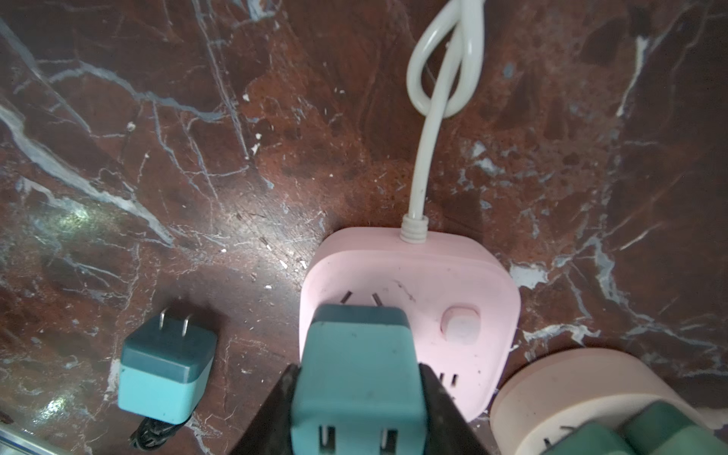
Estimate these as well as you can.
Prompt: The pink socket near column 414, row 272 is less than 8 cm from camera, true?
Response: No.

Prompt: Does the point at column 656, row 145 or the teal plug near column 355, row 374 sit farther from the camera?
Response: The point at column 656, row 145.

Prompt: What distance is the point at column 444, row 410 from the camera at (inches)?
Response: Approximately 2.7 in.

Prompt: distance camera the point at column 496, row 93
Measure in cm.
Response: Approximately 10.9 cm.

